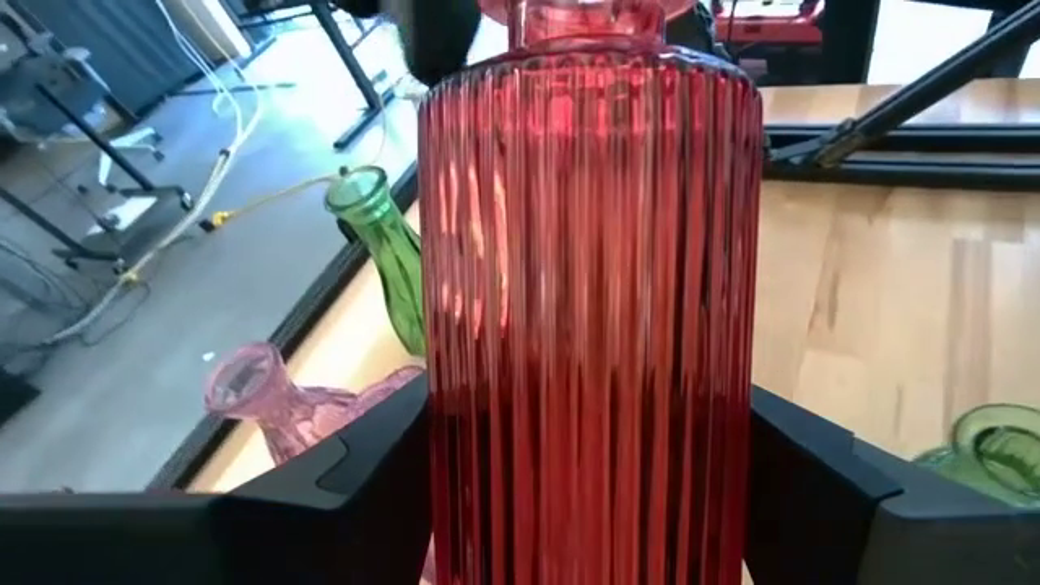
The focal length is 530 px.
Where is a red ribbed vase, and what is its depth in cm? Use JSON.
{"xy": [593, 293], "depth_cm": 6.7}
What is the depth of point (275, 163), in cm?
313.1
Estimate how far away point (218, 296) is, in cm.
239.7
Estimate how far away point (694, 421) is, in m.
0.070
